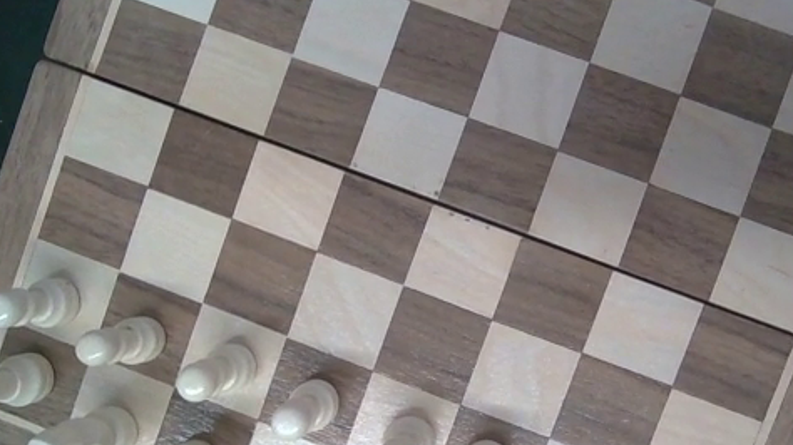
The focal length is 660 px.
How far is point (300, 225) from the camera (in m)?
0.213
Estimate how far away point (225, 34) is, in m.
0.214
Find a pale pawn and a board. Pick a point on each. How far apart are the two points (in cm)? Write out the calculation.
Pale pawn: at (22, 378), depth ~ 20.8 cm
Board: at (186, 221), depth ~ 21.5 cm
Difference across the image ~ 7.2 cm
Depth difference = 21.5 - 20.8 = 0.7 cm
Straight-line distance = sqrt(difference across the image**2 + depth difference**2) = sqrt(7.2**2 + 0.7**2) = 7.2 cm
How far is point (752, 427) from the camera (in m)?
0.207
